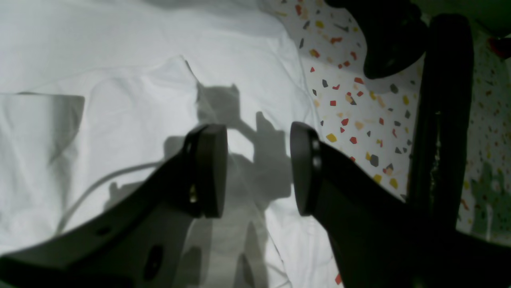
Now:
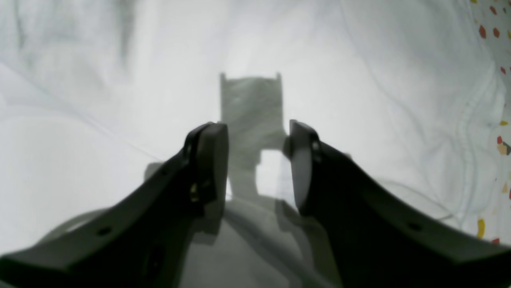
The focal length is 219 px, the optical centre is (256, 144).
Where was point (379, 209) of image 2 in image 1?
on the gripper
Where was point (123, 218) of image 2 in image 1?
on the gripper
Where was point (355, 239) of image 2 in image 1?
on the gripper
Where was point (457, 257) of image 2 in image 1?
on the gripper
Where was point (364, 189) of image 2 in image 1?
on the gripper
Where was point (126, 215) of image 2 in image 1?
on the gripper
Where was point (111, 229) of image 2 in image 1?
on the gripper
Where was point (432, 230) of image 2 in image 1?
on the gripper
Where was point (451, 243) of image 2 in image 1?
on the gripper
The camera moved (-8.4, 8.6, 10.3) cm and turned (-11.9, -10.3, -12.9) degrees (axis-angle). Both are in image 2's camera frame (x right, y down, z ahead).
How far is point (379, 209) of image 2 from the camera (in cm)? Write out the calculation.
In image 1: it moves with the camera, so can't triangulate
Depth by eye: about 6.0 cm
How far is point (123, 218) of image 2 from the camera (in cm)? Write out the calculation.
In image 1: it moves with the camera, so can't triangulate
Depth by eye: about 5.9 cm
